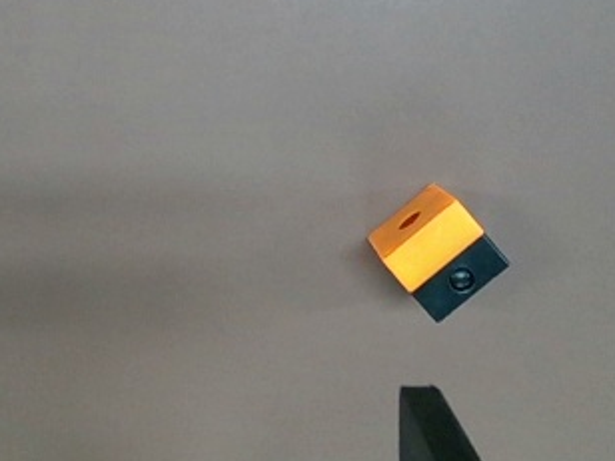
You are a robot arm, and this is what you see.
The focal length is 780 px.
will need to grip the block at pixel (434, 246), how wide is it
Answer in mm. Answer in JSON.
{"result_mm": 72}
